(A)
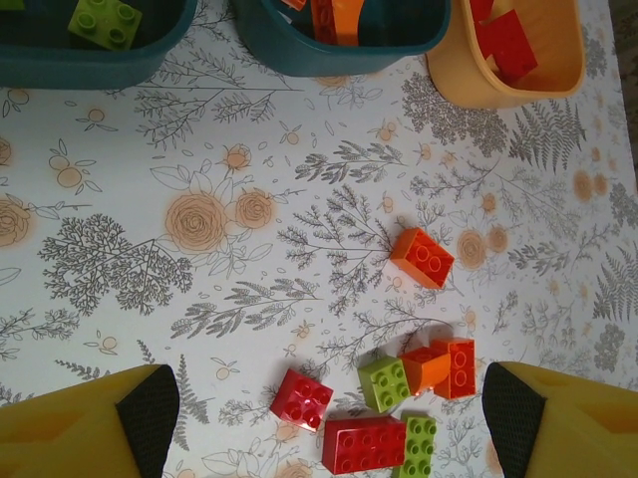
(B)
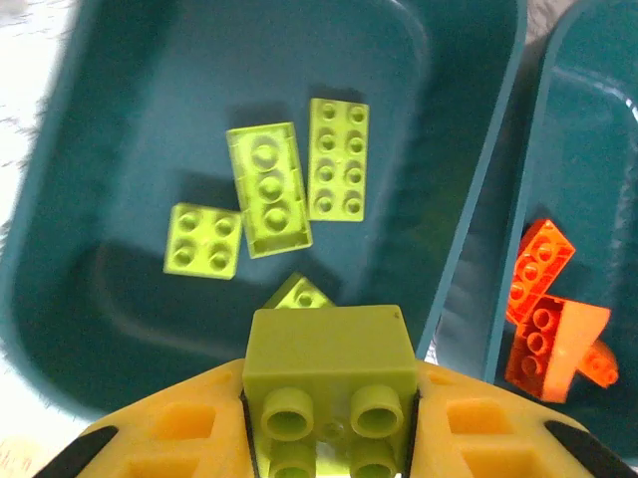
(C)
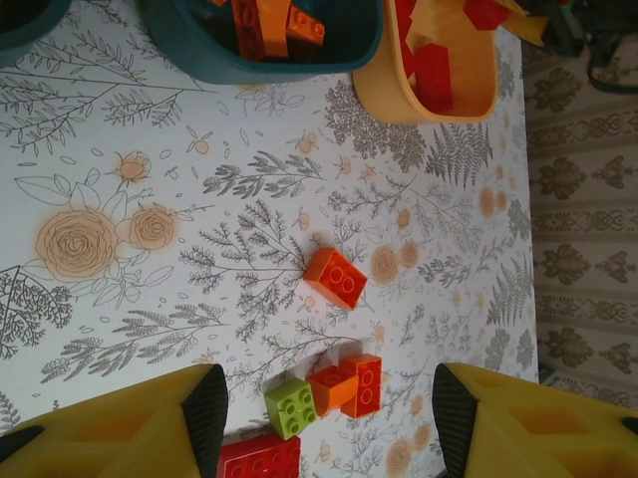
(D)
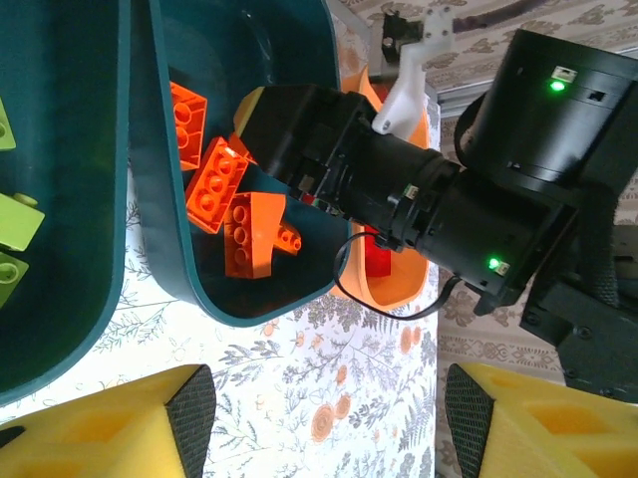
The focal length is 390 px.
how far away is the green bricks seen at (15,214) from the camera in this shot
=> 16.9 centimeters
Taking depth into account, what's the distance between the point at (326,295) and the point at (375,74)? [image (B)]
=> 12.7 centimeters
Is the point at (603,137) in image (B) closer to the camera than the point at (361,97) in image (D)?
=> nope
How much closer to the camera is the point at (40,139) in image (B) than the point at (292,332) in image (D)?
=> 24.7 centimeters
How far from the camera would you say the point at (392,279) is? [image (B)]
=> 20.2 centimeters
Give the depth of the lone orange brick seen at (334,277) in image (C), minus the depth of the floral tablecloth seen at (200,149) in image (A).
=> 4.8 centimeters
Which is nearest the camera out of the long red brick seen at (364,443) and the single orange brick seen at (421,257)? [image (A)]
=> the long red brick
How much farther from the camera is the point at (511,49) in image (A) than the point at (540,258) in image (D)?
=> 21.7 centimeters
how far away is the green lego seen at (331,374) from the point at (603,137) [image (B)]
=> 29.4 centimeters
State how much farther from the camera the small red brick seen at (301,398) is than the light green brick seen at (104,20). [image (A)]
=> 4.3 centimeters
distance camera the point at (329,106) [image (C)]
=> 33.9 centimeters
